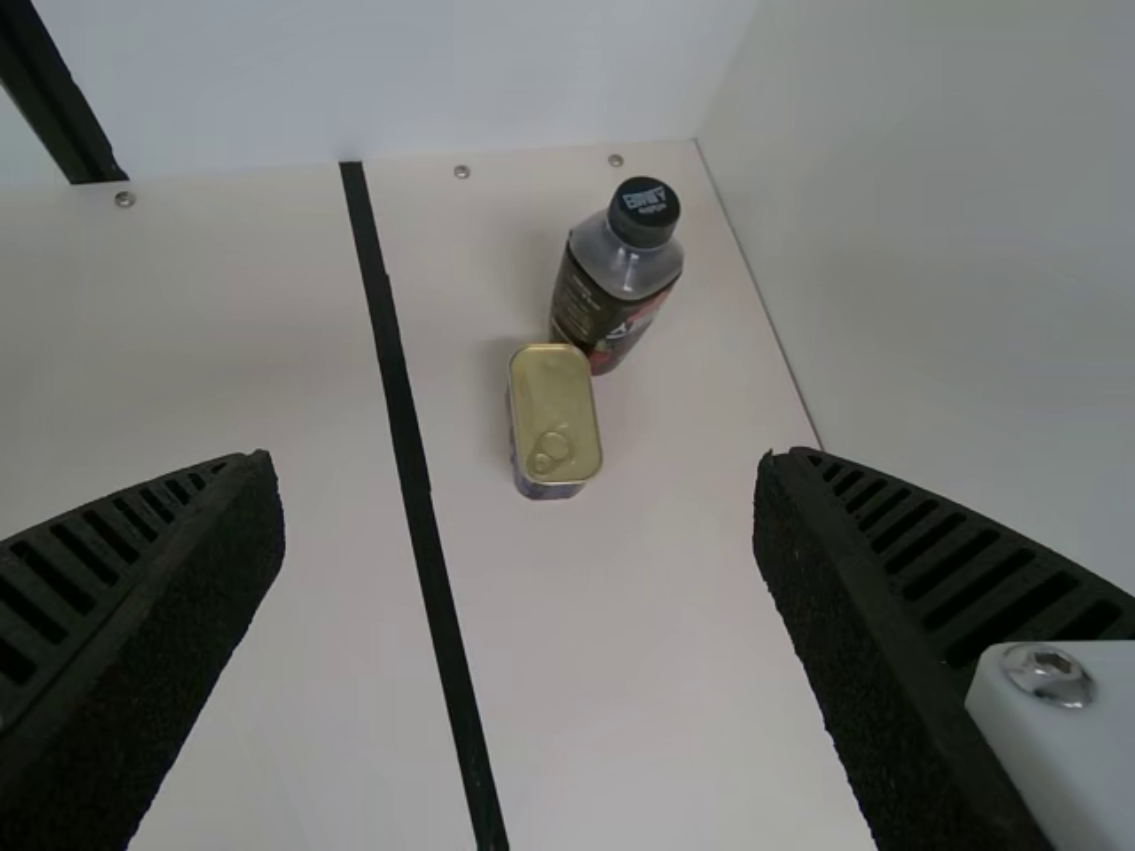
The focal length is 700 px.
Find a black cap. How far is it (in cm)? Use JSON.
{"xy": [644, 211], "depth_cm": 39.4}
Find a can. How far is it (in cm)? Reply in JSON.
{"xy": [554, 426], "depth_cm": 46.2}
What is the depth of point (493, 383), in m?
0.52
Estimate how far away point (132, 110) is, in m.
0.47
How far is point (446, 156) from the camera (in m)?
0.59
